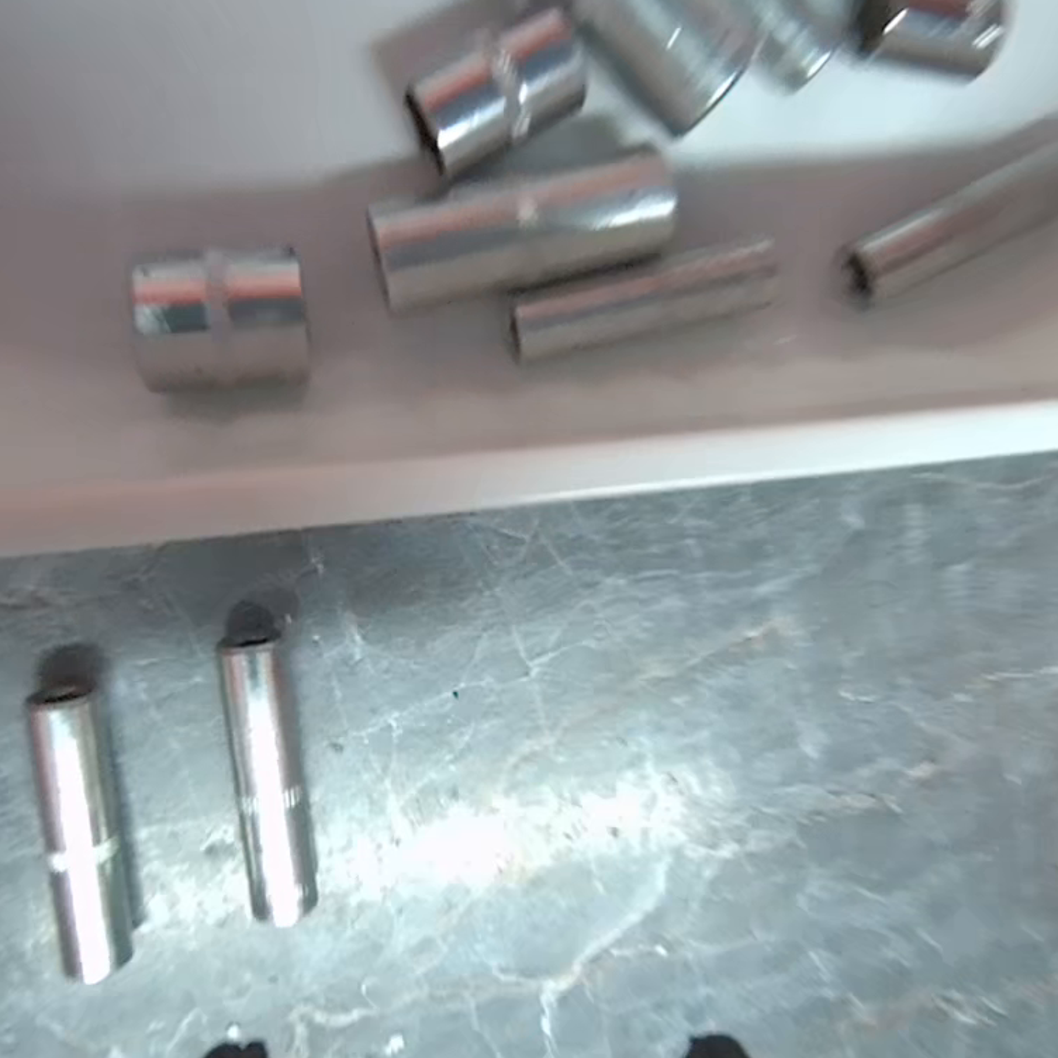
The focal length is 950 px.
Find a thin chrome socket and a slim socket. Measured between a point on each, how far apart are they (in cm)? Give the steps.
Thin chrome socket: pixel (524, 231), depth ≈ 14.7 cm
Slim socket: pixel (711, 284), depth ≈ 15.8 cm
Difference across the image ≈ 3.2 cm
Depth difference = 15.8 - 14.7 = 1.1 cm
Straight-line distance = √(difference across the image² + depth difference²) = √(3.2² + 1.1²) = 3.4 cm
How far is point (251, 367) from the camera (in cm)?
14.4
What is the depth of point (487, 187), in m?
0.15
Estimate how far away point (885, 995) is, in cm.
20.0
